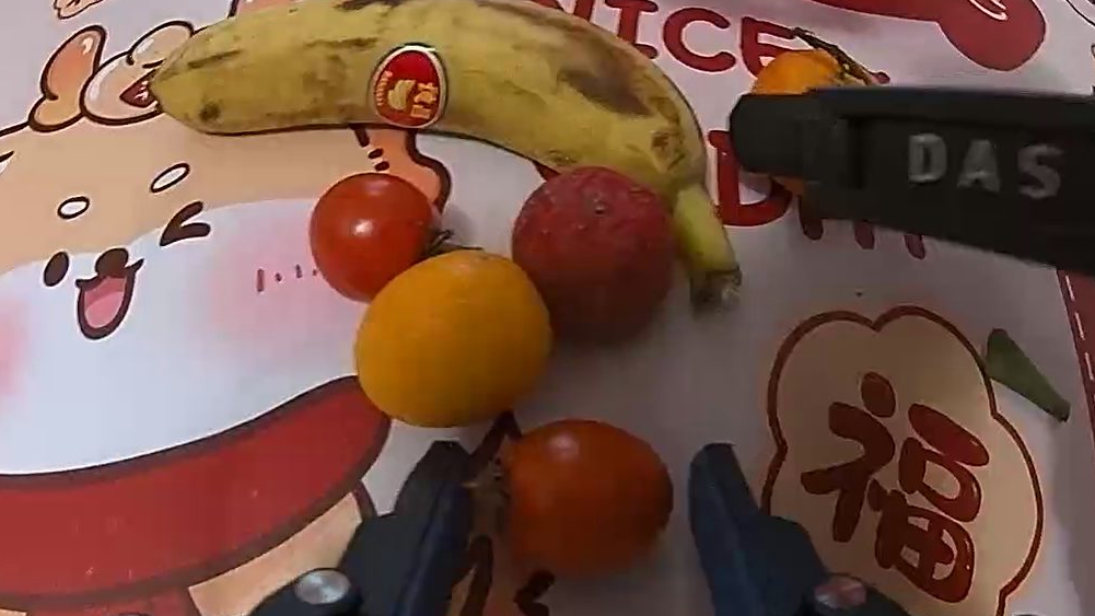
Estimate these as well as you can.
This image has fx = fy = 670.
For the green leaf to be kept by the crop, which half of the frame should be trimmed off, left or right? left
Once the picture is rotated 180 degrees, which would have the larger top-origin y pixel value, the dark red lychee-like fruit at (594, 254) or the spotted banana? the spotted banana
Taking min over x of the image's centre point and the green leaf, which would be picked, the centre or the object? the centre
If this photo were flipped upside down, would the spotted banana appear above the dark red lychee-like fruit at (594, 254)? no
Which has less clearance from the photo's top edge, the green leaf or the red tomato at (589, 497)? the green leaf
